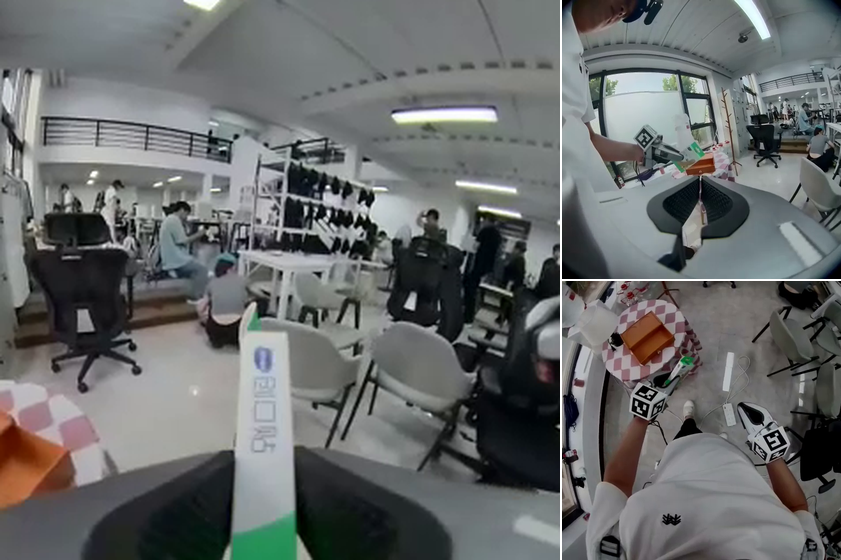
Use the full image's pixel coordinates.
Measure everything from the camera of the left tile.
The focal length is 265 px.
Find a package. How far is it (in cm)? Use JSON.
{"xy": [264, 459], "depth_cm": 9.5}
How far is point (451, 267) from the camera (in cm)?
143.9
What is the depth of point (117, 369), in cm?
179.3
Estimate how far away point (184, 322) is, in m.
2.71
